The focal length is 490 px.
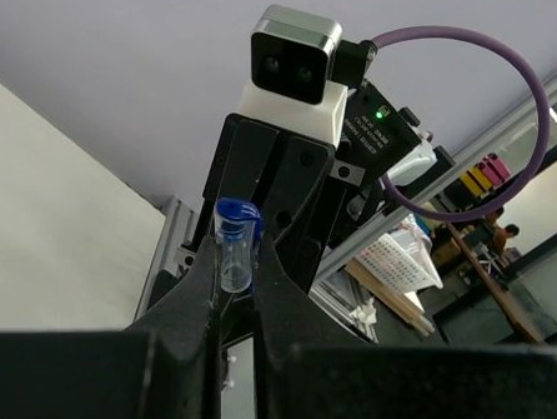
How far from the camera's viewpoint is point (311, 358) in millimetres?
34

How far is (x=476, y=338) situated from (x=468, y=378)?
4800 mm

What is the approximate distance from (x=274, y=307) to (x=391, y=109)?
0.245 m

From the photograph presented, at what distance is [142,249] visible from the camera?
69.2 centimetres

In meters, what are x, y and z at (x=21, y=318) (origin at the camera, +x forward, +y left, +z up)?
(0.464, 0.251, -0.106)

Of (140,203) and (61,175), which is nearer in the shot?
(61,175)

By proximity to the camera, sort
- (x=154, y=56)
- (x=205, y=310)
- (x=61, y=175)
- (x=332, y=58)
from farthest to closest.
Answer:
(x=154, y=56)
(x=61, y=175)
(x=332, y=58)
(x=205, y=310)

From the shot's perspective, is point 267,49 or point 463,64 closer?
point 267,49

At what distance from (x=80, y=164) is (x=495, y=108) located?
655mm

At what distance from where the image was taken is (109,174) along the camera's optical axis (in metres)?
0.747

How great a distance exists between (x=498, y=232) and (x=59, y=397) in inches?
194.86

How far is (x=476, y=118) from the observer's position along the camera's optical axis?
2.653ft

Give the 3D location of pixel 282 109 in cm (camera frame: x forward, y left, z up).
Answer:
(26.3, -0.2, 5.4)

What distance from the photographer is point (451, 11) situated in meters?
0.720

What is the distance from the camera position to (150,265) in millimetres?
682

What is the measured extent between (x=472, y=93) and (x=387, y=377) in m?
0.833

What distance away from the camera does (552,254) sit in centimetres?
457.8

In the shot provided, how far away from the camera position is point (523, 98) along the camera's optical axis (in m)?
0.796

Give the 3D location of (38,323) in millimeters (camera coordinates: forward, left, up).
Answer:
(476, 240, -114)

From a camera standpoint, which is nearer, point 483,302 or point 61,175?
point 61,175

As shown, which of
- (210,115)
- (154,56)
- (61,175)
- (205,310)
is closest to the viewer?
(205,310)

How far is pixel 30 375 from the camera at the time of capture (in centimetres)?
3.2

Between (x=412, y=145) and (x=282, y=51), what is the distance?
116 millimetres
